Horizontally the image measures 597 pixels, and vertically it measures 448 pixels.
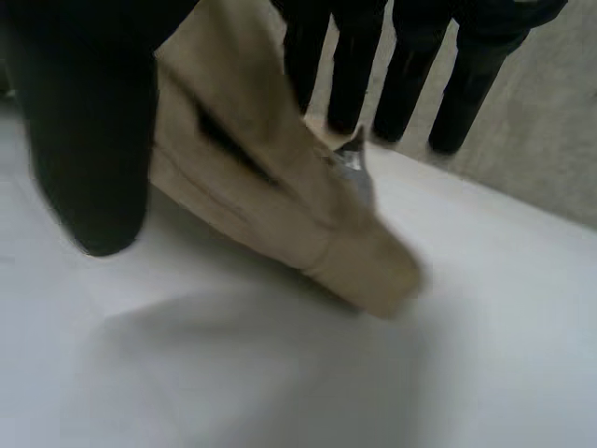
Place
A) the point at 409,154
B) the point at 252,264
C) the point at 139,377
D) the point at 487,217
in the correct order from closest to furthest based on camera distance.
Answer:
the point at 139,377 < the point at 252,264 < the point at 487,217 < the point at 409,154

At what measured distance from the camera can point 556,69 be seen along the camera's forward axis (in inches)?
18.48

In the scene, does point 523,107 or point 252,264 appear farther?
point 523,107

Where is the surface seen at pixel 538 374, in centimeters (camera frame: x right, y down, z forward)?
(16.6, 10.5, 24.8)

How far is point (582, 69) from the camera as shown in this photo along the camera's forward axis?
45.2 centimetres

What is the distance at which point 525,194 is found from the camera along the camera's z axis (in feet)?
1.677

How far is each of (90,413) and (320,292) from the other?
16.1 centimetres

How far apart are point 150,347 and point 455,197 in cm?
41.8

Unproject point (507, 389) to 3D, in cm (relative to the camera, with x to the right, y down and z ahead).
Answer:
(13.7, 10.9, 23.5)

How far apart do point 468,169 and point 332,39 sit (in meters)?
0.346

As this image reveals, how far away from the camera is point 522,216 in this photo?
0.466 meters

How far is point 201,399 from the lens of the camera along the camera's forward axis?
0.197 metres

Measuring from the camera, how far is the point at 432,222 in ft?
1.346

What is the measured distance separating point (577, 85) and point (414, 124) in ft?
0.707

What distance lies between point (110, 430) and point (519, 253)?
1.250ft

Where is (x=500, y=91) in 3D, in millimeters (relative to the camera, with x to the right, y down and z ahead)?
(290, -184, 515)

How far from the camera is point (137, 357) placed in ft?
0.691

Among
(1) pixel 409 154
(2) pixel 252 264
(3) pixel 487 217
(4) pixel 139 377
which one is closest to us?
(4) pixel 139 377

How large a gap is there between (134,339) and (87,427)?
0.171 feet

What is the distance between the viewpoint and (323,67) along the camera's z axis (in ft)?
2.310

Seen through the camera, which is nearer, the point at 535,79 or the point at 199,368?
the point at 199,368

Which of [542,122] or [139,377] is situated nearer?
[139,377]

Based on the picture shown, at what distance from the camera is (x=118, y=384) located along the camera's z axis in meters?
0.196
